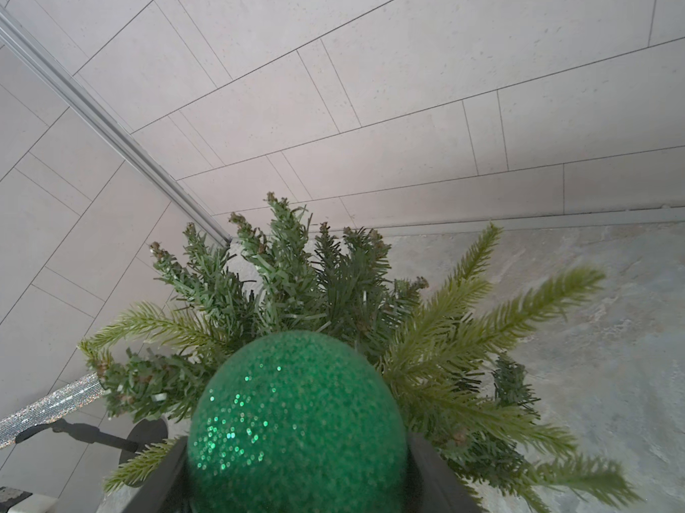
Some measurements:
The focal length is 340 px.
[request] Is point (23, 341) nearer the camera than point (381, 441), or is it the reverse? Answer in JSON.
[reply] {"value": "point (381, 441)"}
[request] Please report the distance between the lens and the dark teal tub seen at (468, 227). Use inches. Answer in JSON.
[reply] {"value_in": null}
[request] Need depth of point (55, 268) from the camera. Use inches. Answer in JSON.
[reply] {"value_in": 23.0}
[request] Check whether the camera can see a green glitter ball. Answer in JSON.
[reply] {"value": true}
